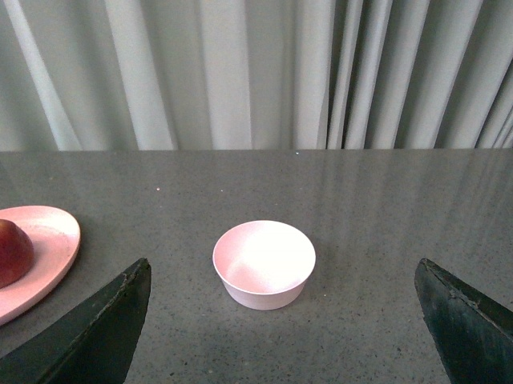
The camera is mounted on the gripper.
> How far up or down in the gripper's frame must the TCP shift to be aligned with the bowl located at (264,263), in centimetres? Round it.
In gripper coordinates, the vertical correction needed to align with the bowl located at (264,263) is 22 cm down.
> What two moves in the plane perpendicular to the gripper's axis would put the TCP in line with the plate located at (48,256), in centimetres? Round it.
It's 29 cm to the left and 21 cm down.
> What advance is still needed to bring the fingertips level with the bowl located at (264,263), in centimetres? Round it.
Close to 25 cm.
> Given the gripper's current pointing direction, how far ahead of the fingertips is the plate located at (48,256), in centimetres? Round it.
Around 25 cm forward.
